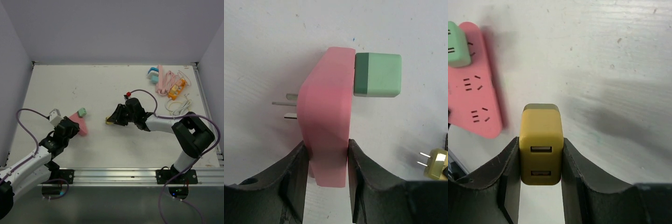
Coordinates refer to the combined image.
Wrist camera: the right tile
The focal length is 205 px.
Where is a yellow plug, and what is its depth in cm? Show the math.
Location: (539, 144)
Opposite edges: (519, 144), (563, 144)
Size in pixels = 563 − 519 = 44 px
Physical size ≈ 2.6 cm
Distance = focal length × physical size / size in pixels = 205 × 2.6 / 44 = 12.1 cm
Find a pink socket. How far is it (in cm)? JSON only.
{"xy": [451, 89], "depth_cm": 25.5}
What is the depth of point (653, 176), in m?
0.150
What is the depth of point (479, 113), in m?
0.267
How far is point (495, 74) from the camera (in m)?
0.280
